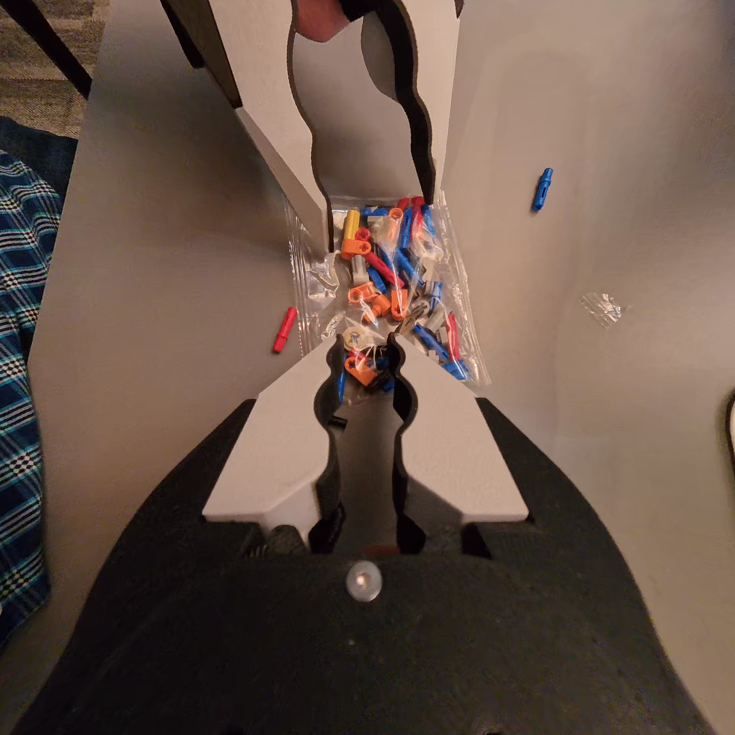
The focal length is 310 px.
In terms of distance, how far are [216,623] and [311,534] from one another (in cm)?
10.5

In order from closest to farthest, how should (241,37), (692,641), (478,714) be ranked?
(478,714) < (241,37) < (692,641)

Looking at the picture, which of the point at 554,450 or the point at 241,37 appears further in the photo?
the point at 554,450

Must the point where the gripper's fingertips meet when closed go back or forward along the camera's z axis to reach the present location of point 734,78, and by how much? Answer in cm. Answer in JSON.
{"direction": "forward", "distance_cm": 3.6}

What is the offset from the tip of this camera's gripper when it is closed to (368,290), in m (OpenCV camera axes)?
(0.000, -0.024, 0.005)

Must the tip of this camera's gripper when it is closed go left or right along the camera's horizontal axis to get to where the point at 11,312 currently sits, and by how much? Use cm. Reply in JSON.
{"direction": "left", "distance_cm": 18.6}

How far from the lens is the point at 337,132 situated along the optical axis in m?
0.181

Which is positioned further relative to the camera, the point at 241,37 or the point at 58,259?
the point at 58,259

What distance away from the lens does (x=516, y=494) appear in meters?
0.067

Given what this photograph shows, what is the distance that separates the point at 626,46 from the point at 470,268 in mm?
183

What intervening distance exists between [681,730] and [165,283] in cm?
21.4

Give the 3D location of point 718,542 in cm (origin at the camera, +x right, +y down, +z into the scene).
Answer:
(16.1, 8.0, 14.2)

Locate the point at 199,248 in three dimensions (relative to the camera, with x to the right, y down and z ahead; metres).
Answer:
(-0.092, -0.065, 0.168)

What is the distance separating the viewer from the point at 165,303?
16.2 cm

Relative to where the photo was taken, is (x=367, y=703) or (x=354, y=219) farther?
(x=354, y=219)

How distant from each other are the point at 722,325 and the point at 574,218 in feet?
0.307

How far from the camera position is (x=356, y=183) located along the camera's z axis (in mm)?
175

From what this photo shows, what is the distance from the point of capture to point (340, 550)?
14.1 cm

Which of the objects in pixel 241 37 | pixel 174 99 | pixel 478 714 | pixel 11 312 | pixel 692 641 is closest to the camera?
pixel 478 714

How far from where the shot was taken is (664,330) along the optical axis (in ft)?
0.526

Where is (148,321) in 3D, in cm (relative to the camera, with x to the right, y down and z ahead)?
(-11.4, -2.4, 16.1)

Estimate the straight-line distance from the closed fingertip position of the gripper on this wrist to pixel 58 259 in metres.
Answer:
0.173

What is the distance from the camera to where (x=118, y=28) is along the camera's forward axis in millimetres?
194

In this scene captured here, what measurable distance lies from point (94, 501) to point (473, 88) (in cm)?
30.4

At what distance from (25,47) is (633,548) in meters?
1.957

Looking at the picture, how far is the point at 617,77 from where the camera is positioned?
188mm

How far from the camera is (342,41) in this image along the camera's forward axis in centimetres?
19.2
